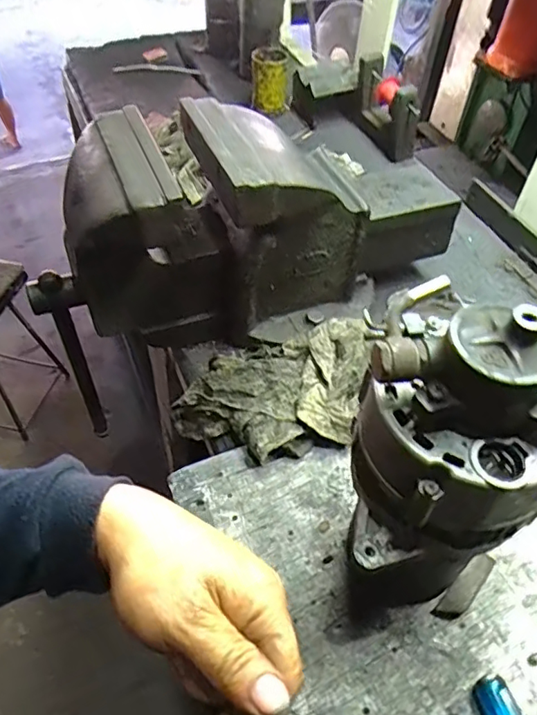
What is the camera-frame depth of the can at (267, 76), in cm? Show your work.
Edges: (269, 46), (269, 115)
Actual size across the line of sight: about 14.7 cm
Apparent size = 115 - 46 = 69 px
Focal length: about 540 px
Depth = focal length * actual size / apparent size = 540 * 14.7 / 69 = 115.0 cm
